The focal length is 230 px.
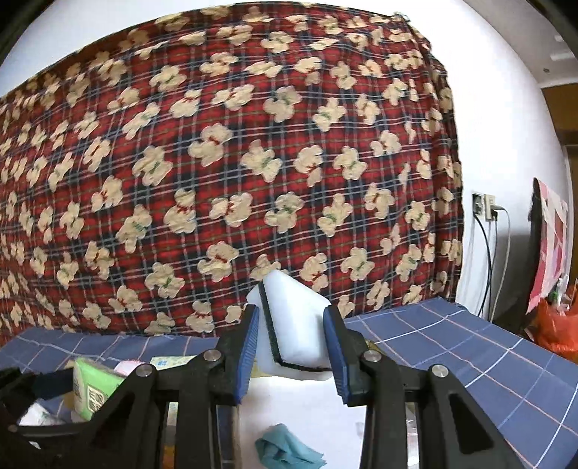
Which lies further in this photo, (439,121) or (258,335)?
(439,121)

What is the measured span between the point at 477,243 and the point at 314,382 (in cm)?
68.0

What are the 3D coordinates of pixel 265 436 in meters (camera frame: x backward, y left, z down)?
(-0.149, 0.022, 0.183)

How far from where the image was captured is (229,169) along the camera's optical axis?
15.07 inches

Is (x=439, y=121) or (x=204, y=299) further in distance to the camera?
(x=439, y=121)

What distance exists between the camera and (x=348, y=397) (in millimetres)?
57

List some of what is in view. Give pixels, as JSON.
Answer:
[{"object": "teal cloth", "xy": [287, 453]}]

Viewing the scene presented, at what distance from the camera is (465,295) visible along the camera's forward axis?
0.575 m

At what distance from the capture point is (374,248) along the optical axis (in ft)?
1.549

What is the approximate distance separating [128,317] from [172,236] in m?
0.198

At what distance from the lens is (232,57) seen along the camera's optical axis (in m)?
0.373

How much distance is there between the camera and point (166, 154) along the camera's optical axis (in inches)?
13.50

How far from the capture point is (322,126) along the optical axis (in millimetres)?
424

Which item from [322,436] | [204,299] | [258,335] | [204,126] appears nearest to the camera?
[258,335]

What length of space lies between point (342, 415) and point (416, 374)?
0.697 ft

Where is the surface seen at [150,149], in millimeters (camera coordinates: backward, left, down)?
(-335, 242, -154)

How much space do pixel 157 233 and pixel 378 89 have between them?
1.881 ft

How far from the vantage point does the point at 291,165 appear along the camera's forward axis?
0.414 meters
